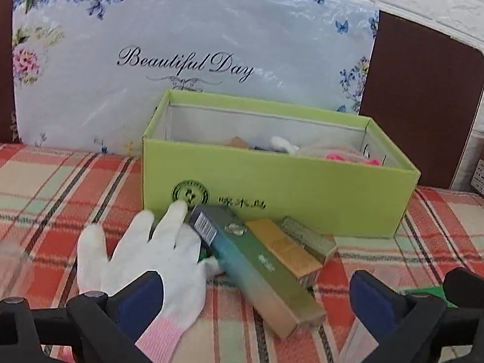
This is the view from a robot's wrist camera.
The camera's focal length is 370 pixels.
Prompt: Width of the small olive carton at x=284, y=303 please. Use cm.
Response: Around 4.1 cm

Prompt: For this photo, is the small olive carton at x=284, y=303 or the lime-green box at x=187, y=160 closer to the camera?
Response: The small olive carton

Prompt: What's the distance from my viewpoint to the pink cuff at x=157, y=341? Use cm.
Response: Around 23.2 cm

